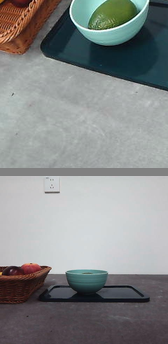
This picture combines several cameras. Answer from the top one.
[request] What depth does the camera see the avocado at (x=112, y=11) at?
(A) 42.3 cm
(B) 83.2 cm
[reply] (A)
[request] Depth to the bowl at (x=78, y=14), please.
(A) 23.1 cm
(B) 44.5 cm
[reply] (B)
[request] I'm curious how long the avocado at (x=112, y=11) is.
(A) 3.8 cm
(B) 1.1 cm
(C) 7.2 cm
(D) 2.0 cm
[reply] (C)
